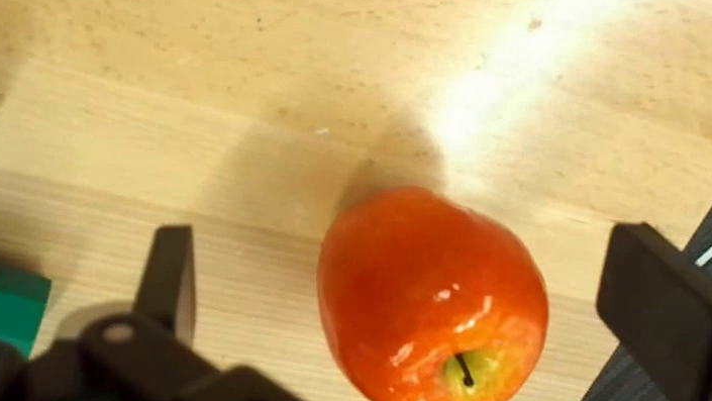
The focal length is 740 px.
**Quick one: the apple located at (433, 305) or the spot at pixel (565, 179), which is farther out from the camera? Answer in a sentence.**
Checking the spot at pixel (565, 179) against the apple located at (433, 305), the farther from the camera turns out to be the spot at pixel (565, 179).

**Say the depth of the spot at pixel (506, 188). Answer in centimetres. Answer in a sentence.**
Along the camera's viewing axis, the spot at pixel (506, 188) is 31.3 cm out.

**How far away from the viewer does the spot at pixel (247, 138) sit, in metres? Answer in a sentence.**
The z-distance from the camera to the spot at pixel (247, 138) is 0.276 m.

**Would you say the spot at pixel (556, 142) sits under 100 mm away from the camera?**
no

